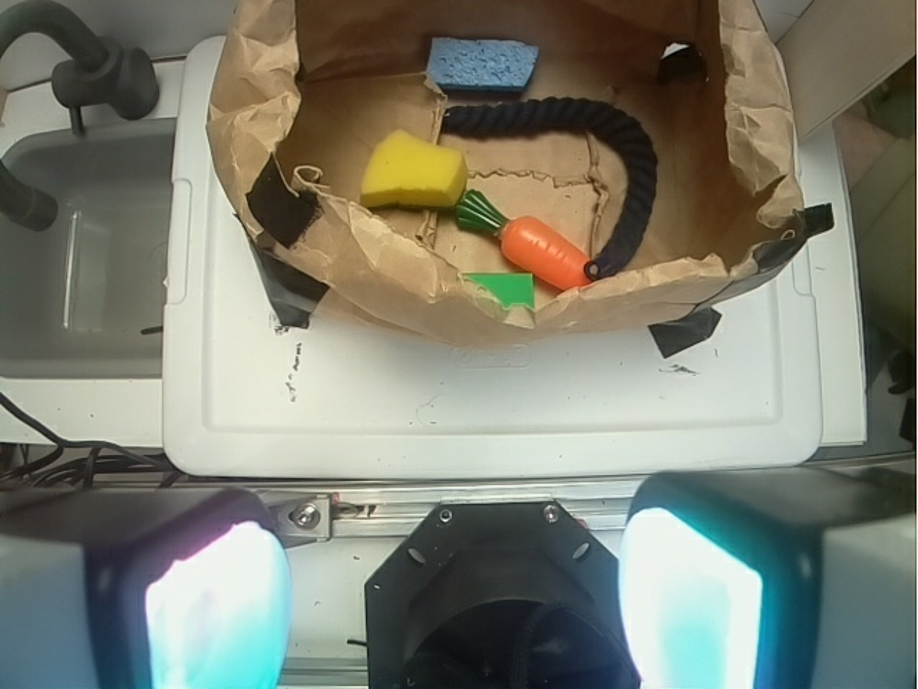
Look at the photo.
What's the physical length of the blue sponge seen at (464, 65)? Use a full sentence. The estimated length of the blue sponge seen at (464, 65) is 64 millimeters.
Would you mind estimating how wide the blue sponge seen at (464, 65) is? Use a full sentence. The blue sponge seen at (464, 65) measures 28 millimeters across.
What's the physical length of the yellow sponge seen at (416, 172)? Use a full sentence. The maximum extent of the yellow sponge seen at (416, 172) is roughly 57 millimeters.
